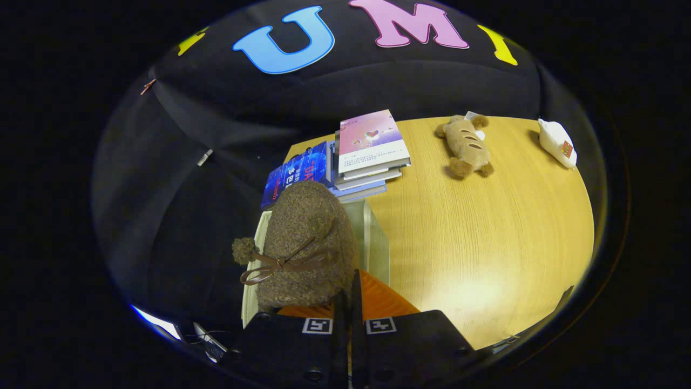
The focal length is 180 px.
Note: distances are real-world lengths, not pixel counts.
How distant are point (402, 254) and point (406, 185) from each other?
0.196m

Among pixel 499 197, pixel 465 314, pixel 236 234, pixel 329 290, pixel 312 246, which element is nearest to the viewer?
pixel 329 290

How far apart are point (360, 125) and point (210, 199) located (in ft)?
2.492

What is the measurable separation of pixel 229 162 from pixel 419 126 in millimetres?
919

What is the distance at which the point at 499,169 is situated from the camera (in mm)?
334

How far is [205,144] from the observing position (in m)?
0.641

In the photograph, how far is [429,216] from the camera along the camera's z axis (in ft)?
1.175

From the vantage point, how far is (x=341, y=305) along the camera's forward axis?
8.6 cm

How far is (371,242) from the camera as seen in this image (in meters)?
0.211

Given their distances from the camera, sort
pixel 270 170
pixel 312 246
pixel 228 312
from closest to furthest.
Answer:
pixel 312 246
pixel 228 312
pixel 270 170

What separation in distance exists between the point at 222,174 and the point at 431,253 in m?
0.970

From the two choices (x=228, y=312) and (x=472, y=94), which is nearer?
(x=472, y=94)

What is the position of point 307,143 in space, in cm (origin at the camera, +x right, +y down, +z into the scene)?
(-19.1, -29.4, 73.6)

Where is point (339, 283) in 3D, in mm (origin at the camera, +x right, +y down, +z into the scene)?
(-7, 63, 106)

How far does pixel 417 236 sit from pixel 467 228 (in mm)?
113

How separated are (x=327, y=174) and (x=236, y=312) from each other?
804 millimetres

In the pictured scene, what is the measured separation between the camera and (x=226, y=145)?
70.6 cm

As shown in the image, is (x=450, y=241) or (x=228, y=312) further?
(x=228, y=312)

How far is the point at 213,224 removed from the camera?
2.089ft

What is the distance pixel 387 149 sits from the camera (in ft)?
1.238

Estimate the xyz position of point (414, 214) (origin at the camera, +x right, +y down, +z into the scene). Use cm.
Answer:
(14.2, 3.4, 37.4)

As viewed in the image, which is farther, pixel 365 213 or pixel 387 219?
pixel 387 219

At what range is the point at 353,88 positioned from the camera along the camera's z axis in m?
0.496
